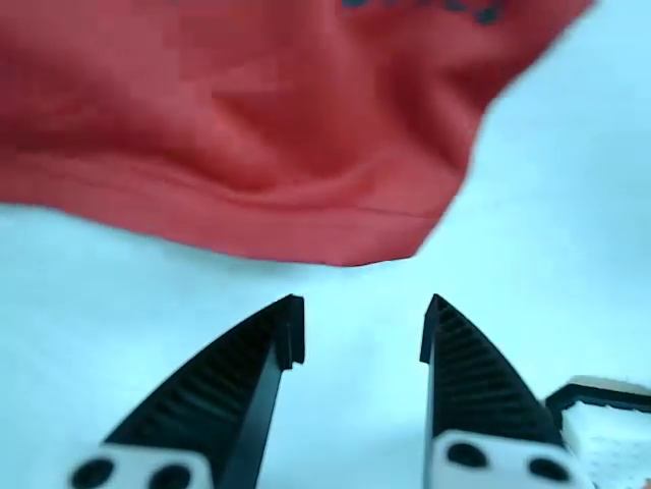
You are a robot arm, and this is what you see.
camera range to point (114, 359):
7 inches.
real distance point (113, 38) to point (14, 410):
6 inches.
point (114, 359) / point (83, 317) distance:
1 inch.
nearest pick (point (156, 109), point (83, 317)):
Point (156, 109).
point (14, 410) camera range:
8 inches.
